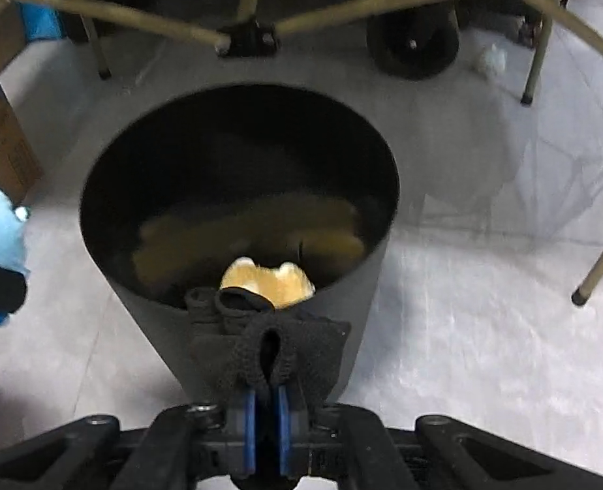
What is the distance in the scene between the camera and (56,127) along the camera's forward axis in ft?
2.65

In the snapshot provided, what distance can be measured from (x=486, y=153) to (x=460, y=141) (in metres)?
0.05

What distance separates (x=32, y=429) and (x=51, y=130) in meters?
0.56

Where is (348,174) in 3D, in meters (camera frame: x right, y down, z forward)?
(0.039, -0.059, 0.403)

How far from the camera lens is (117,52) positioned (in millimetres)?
958

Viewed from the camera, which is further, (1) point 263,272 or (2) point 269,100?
(1) point 263,272

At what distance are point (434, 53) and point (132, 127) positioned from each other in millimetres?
621

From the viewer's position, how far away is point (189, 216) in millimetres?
468

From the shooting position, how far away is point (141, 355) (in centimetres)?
53.6

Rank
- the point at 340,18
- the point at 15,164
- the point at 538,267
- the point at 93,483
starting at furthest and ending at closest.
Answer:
the point at 15,164 → the point at 538,267 → the point at 340,18 → the point at 93,483

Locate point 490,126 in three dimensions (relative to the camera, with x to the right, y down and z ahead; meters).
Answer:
(0.326, -0.205, 0.774)

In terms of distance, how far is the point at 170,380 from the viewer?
51.6cm

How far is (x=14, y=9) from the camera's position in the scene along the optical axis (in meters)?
0.93

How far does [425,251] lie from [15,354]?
1.802ft

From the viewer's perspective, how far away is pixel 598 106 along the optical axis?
83.0 cm

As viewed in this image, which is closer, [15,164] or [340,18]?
[340,18]

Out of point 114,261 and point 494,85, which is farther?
point 494,85

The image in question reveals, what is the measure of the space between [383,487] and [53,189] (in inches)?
30.45

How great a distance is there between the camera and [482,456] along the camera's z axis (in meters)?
0.08

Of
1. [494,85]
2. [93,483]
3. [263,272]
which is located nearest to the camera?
[93,483]

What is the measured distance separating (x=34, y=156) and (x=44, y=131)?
0.12 m

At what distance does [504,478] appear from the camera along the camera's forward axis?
70 millimetres

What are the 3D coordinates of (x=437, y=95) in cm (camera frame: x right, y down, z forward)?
(24.7, -27.0, 82.4)
